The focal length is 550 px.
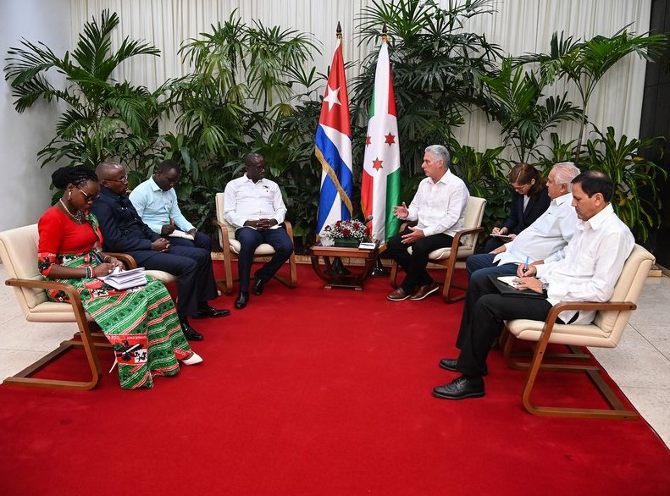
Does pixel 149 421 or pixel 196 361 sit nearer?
pixel 149 421

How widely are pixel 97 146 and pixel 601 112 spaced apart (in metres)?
5.67

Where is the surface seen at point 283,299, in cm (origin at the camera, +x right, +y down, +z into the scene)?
(-46, 46, 492)

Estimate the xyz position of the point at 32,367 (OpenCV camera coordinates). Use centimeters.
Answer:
(-185, 73, 335)

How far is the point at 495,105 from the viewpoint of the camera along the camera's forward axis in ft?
19.8

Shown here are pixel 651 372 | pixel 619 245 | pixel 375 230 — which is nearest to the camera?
pixel 619 245

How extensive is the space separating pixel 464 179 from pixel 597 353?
2725mm

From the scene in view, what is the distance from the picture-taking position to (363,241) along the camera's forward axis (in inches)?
208

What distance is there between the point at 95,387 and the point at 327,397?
1.33 m

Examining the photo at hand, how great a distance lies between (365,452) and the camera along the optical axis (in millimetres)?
2572

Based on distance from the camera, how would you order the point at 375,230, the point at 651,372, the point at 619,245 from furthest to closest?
the point at 375,230 > the point at 651,372 > the point at 619,245

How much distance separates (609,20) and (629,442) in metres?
5.15

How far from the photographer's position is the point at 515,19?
6.25 metres

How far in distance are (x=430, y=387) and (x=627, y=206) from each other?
11.5ft

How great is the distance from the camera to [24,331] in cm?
404

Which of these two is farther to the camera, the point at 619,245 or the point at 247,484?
the point at 619,245

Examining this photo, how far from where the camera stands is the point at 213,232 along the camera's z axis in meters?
6.54

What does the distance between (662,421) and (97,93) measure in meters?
6.20

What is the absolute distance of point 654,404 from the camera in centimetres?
306

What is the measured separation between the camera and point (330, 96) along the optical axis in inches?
228

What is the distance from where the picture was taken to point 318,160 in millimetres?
6266

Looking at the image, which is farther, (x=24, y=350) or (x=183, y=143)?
(x=183, y=143)

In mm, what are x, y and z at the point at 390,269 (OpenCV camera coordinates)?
(596, 234, 5938)
